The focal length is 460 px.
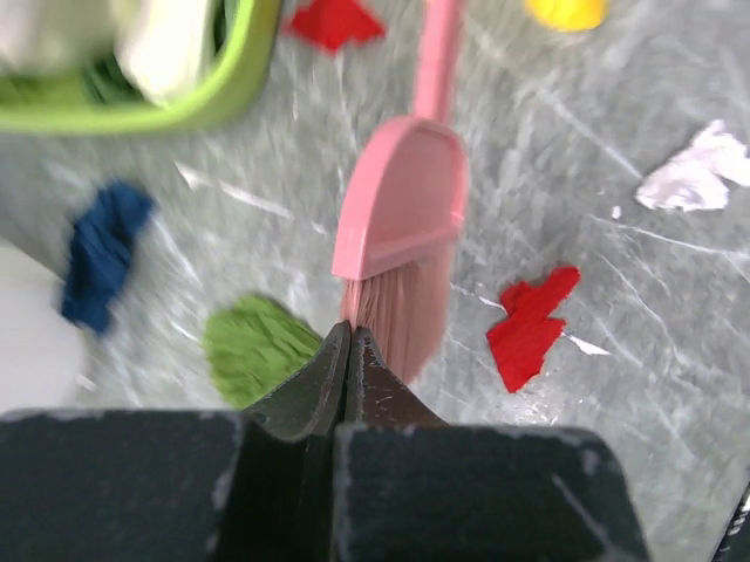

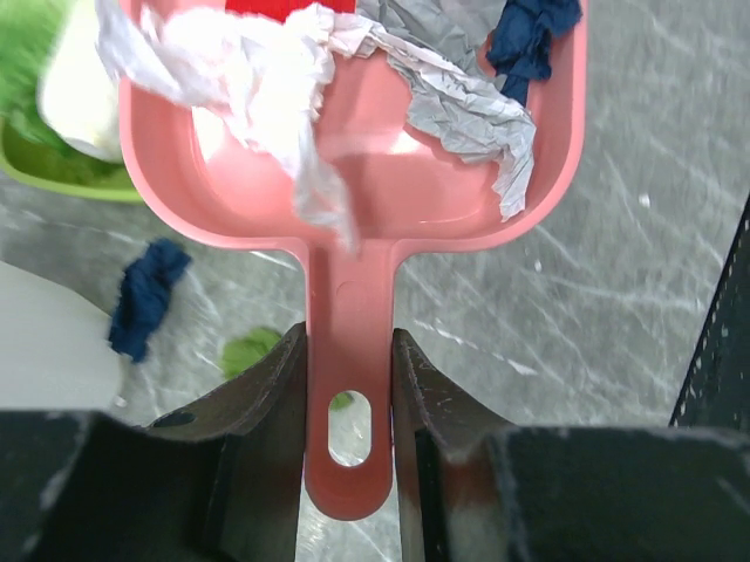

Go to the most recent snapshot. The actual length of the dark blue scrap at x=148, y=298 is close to 11 centimetres.
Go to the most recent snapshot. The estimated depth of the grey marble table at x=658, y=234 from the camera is 38 centimetres.
